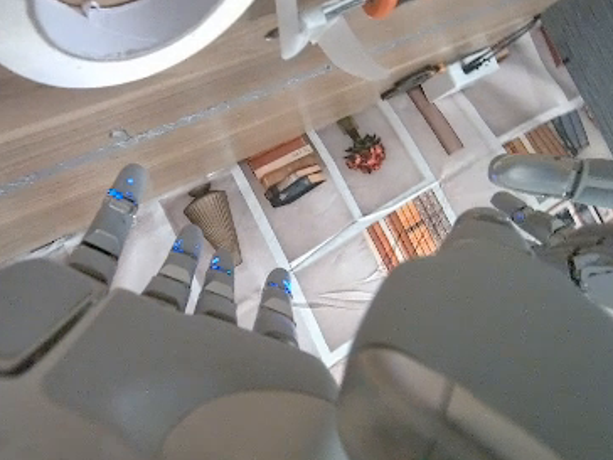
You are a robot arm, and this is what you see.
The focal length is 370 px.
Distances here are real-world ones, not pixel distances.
The point at (271, 262) and the point at (410, 83) sit about three hundred thirty-five millimetres from each other.
The point at (413, 83) and the point at (406, 182) are one hundred ninety-three millimetres apart.
Looking at the point at (388, 145) and the point at (271, 262), the one further back is the point at (388, 145).
When the point at (413, 83) and the point at (406, 182) are compared by distance to the camera, the closer is the point at (413, 83).
The camera sees the point at (265, 187) at a depth of six hundred forty-one millimetres.
